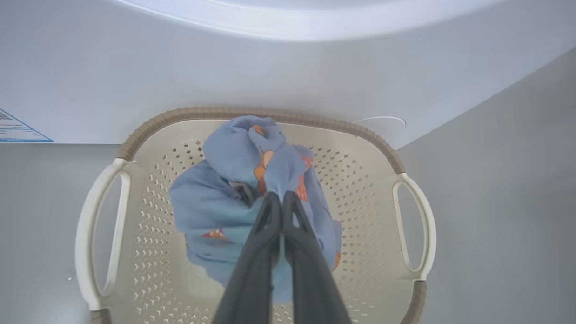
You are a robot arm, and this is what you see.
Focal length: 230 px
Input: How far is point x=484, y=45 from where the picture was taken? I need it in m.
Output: 0.178 m
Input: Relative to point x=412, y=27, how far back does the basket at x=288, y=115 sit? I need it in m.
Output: 0.090 m
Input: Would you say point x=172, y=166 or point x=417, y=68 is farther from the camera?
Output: point x=172, y=166
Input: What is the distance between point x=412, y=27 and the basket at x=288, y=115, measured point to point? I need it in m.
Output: 0.133 m
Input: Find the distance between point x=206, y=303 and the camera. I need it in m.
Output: 0.259 m
